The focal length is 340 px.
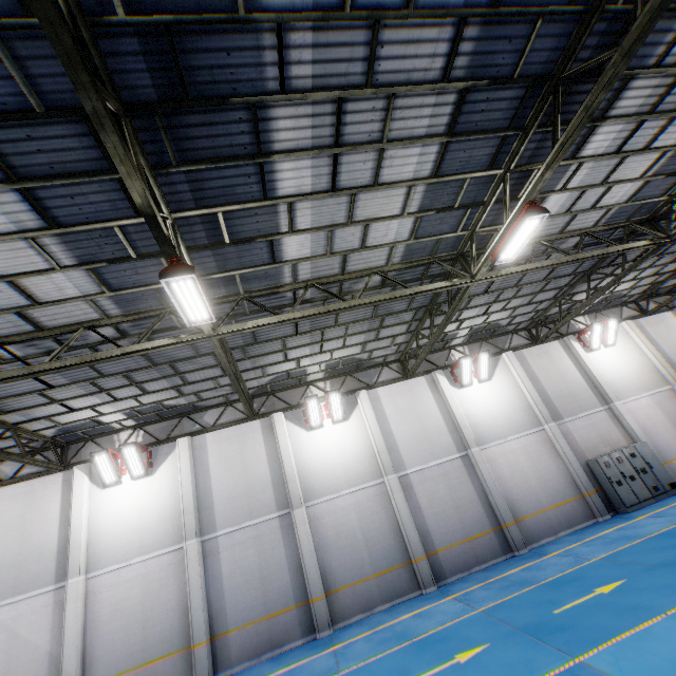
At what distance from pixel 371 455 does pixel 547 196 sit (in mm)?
11363

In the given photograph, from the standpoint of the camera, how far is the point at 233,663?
1113 centimetres

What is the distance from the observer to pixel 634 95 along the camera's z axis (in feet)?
24.1

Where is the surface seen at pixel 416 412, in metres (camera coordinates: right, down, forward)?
(3.68, 3.48, 15.80)

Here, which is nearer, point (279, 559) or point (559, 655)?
point (559, 655)

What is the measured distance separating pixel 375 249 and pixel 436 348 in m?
9.54

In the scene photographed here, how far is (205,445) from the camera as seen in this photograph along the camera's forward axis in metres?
14.4

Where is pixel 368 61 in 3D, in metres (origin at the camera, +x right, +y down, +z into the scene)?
(0.47, -4.33, 5.30)

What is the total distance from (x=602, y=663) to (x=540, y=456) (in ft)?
35.5

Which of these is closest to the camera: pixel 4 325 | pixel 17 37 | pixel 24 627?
pixel 17 37

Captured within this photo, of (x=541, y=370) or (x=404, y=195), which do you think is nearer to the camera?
(x=404, y=195)

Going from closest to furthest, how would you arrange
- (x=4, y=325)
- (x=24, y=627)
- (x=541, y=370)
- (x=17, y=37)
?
(x=17, y=37) < (x=4, y=325) < (x=24, y=627) < (x=541, y=370)

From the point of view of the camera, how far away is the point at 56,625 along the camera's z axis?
11.2 metres

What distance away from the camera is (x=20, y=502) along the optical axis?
1288 centimetres

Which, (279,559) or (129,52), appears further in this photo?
(279,559)

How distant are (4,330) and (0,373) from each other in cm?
103

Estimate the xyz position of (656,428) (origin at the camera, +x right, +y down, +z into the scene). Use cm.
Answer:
(1538, 436, 1633)

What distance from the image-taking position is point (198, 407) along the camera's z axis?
15.0 meters

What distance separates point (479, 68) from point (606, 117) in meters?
4.04

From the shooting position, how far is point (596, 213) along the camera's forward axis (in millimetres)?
10953

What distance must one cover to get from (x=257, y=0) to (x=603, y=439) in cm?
1993

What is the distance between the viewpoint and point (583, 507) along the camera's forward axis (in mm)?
14320

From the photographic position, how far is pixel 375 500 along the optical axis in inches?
545
